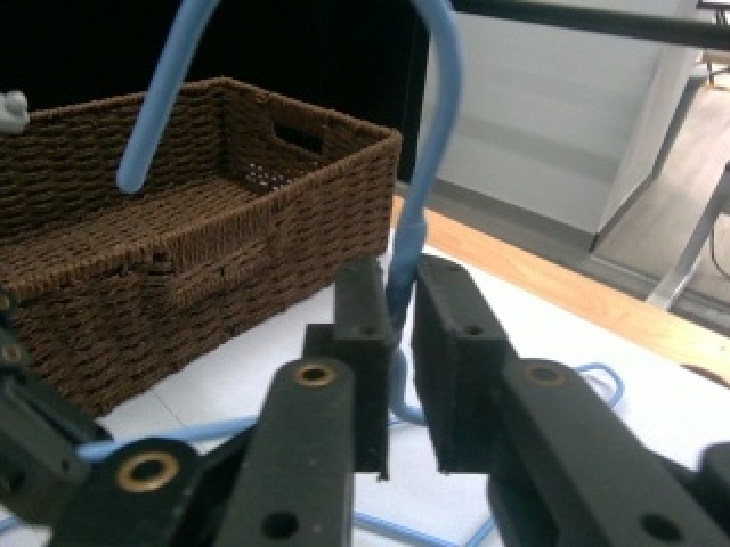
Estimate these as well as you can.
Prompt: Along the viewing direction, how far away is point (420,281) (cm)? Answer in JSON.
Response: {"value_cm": 10}

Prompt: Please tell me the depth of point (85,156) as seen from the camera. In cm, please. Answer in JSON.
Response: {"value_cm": 48}

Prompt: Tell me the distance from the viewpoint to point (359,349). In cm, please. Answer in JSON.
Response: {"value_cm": 8}

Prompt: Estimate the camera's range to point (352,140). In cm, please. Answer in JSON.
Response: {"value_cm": 46}

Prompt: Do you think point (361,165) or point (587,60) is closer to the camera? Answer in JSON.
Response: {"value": "point (361,165)"}

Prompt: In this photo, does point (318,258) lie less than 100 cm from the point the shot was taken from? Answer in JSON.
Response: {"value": true}

